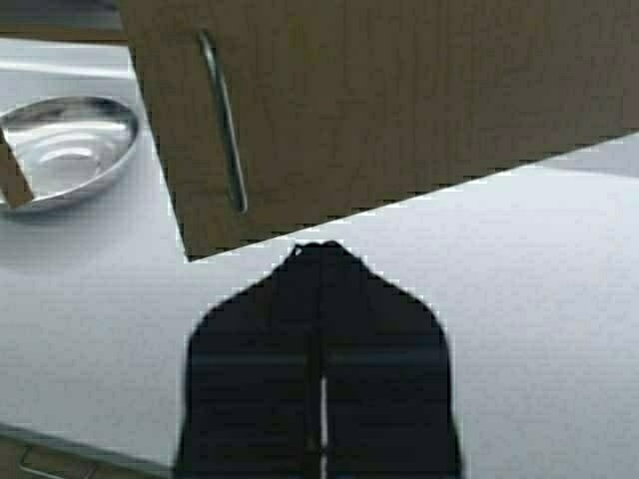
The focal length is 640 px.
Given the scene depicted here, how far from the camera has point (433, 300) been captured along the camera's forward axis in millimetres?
737

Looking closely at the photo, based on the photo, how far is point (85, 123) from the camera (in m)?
0.977
